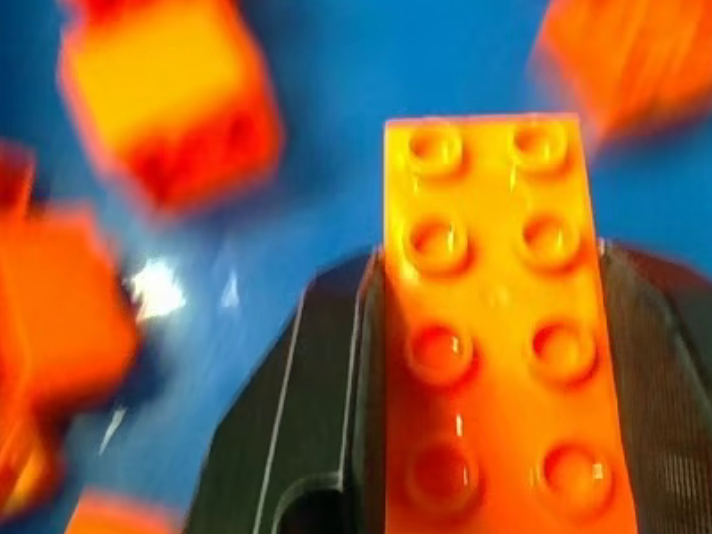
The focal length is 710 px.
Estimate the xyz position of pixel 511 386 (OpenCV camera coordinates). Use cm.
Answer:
(2.0, 1.5, 9.0)

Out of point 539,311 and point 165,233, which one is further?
point 165,233

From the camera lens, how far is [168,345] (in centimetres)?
14.3

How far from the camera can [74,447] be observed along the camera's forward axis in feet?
0.447

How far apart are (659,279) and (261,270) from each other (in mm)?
90

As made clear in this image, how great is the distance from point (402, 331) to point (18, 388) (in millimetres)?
71

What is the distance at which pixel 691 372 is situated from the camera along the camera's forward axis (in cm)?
6.6

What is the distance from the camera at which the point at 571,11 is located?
0.156m

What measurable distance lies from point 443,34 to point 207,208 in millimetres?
70

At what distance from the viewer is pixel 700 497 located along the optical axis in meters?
0.064

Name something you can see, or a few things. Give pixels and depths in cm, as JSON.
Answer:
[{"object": "long orange block", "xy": [496, 329], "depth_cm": 9.3}]

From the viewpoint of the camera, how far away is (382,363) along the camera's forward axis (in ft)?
0.284

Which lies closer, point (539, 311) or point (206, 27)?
point (539, 311)

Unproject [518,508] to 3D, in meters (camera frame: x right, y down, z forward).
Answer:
(0.019, 0.029, 0.085)

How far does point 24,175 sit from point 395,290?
9.3cm

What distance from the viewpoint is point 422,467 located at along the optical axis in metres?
0.088

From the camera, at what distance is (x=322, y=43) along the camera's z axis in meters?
0.166

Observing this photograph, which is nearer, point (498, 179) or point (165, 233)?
point (498, 179)
